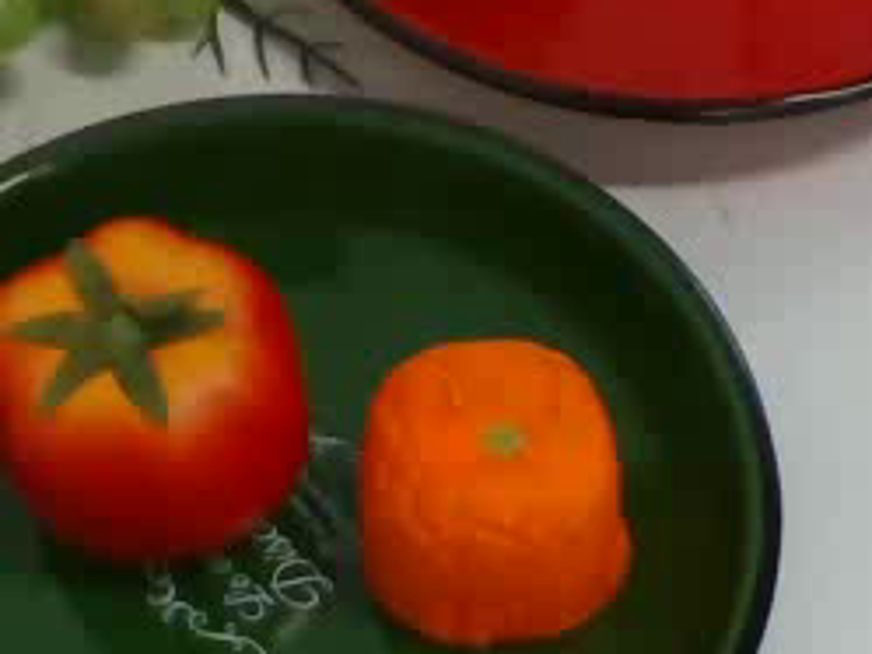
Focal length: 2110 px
### the tomato @ column 131, row 375 broader than 3.4cm
Return a boolean.
True

